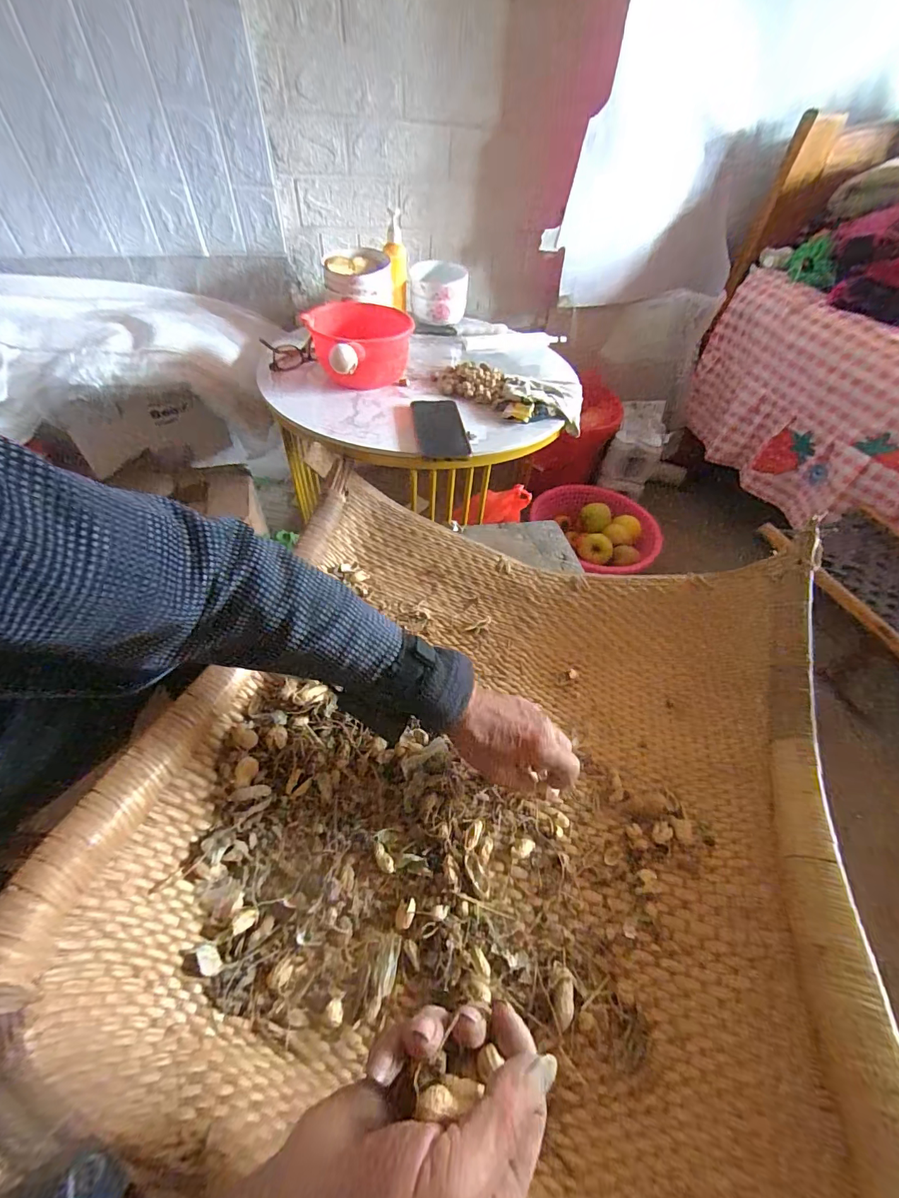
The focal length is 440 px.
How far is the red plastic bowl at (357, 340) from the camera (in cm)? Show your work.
Endpoints: (303, 325), (414, 325)
True size ~ 19.0 cm
Apparent size = 414 - 303 = 111 px
Distance from the camera = focal length * true size / apparent size = 440 * 19.0 / 111 = 75.3 cm
